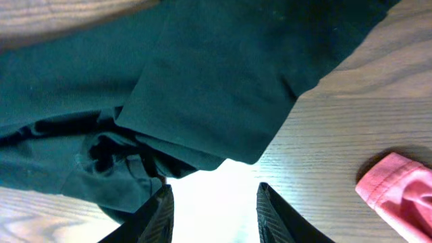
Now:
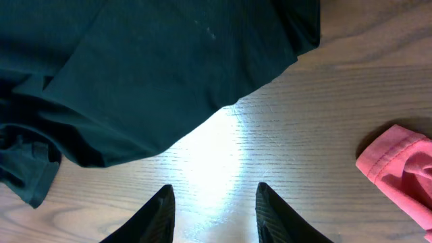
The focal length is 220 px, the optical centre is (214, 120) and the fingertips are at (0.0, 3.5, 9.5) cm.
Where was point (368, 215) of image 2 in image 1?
[368, 240]
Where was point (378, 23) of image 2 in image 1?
[374, 59]
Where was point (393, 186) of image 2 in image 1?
[392, 213]
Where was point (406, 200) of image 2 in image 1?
[405, 226]
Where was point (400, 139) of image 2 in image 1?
[398, 166]
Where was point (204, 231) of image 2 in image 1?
out of view
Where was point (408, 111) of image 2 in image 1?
[404, 140]
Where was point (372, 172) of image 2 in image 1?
[372, 198]
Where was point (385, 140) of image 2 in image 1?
[384, 167]
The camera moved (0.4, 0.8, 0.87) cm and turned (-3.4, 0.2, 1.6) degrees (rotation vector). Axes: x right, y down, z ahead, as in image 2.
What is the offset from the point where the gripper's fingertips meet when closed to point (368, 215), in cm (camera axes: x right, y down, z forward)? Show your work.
In image 1: (368, 240)
Lens distortion: small
Without the rotation = (368, 240) rotated by (3.4, -0.2, -1.6) degrees = (365, 219)
Disparity in y = 219 - 215 = 4 px, too small to triangulate
Estimated depth ~ 21.6 cm
Right of the camera ~ 15.4 cm
Down from the camera ~ 9.5 cm
Offset = (right, down, depth) - fingertips = (15.4, 9.5, 21.6) - (0.0, 3.5, 9.5) = (15.4, 6.0, 12.1) cm
Between the fingers? no
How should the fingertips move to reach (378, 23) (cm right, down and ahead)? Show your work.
In image 1: (374, 59)
Lens distortion: small
Without the rotation = (374, 59) rotated by (3.4, -0.2, -1.6) degrees = (374, 40)
Disparity in y = 40 - 23 = 17 px
Pixels from centre = 40 - 120 = -80 px
Depth = (focal length * move down - pixels from centre * move ahead) / disparity = (220 * 0.8 - (-80) * 0.87) / 17 = (176 - (-69.6)) / 17 = 245.6 / 17 = 14.4 cm
Right of the camera ~ 10.9 cm
Down from the camera ~ -6.5 cm
Offset = (right, down, depth) - fingertips = (10.9, -6.5, 14.4) - (0.0, 3.5, 9.5) = (10.9, -10.0, 4.9) cm
Between the fingers? no
